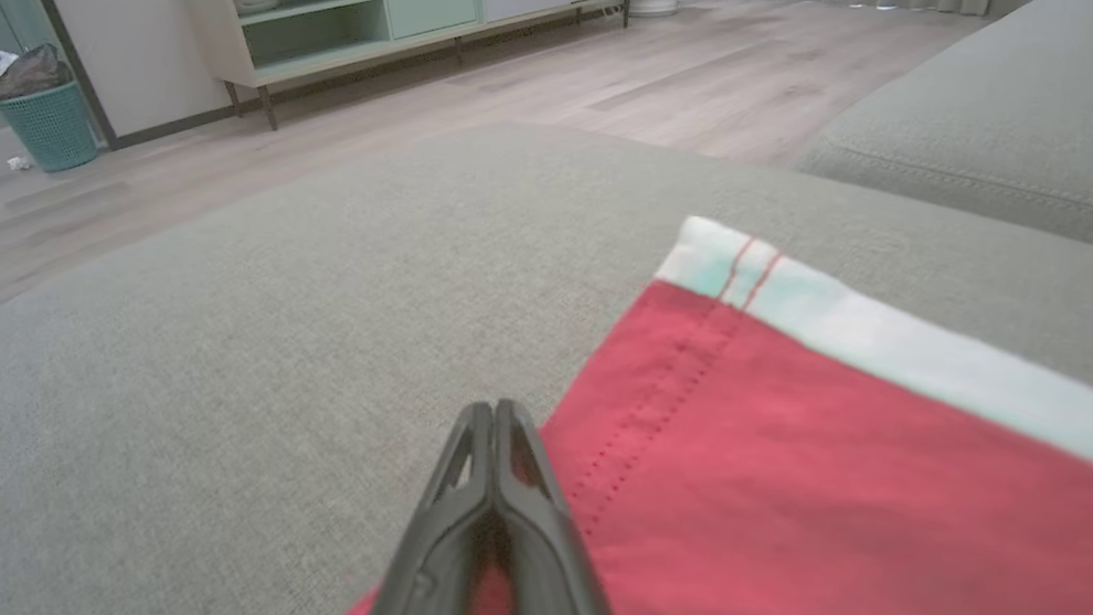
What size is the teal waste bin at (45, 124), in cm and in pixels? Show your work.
Real span ≈ 23.4 cm
Edges: (36, 93), (59, 170)
Apparent span = √((59 - 36)² + (170 - 93)²) = 80 px
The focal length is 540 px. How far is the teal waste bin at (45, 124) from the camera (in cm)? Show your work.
Distance from the camera = focal length × real span / apparent span = 540 × 23.4 / 80 = 157.9 cm
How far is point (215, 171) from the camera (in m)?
1.605
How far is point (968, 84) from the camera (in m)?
0.472
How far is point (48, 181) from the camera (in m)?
1.727
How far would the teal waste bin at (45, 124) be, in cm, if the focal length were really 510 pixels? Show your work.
Distance from the camera = focal length × real span / apparent span = 510 × 23.4 / 80 = 149.2 cm
